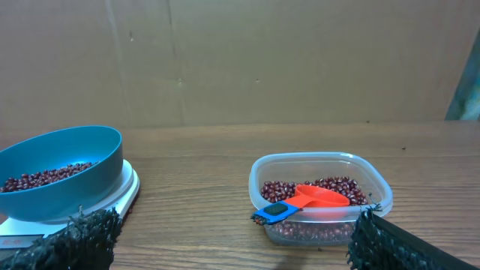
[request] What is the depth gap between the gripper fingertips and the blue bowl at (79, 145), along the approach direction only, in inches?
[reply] 11.0
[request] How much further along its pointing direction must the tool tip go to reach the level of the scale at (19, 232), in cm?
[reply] 15.3
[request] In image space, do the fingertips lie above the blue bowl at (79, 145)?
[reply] no
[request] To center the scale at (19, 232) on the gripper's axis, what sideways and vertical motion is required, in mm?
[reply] 278 to the left, then 169 down
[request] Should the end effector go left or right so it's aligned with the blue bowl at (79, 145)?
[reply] left
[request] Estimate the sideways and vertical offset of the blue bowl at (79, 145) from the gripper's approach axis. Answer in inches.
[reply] 10.4 to the left, then 4.3 down
